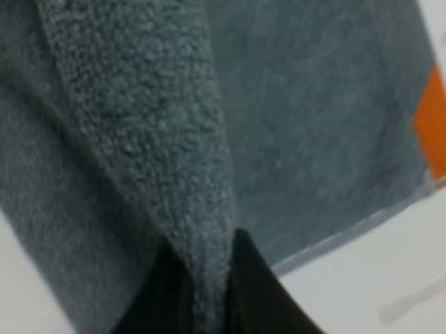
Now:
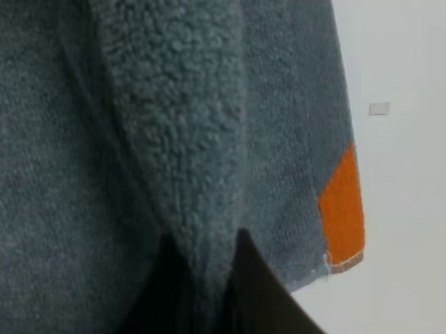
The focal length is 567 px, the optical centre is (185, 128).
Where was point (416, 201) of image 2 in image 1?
out of view
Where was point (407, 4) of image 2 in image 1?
out of view
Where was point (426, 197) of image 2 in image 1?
out of view
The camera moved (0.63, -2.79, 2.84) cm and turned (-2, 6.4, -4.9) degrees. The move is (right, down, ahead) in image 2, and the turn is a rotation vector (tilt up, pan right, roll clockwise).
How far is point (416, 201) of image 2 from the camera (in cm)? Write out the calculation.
Match in image 1: out of view, so can't triangulate
Depth by eye ≈ 25.1 cm
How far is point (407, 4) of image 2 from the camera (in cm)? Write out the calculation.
Match in image 1: out of view, so can't triangulate
Depth by eye ≈ 23.0 cm
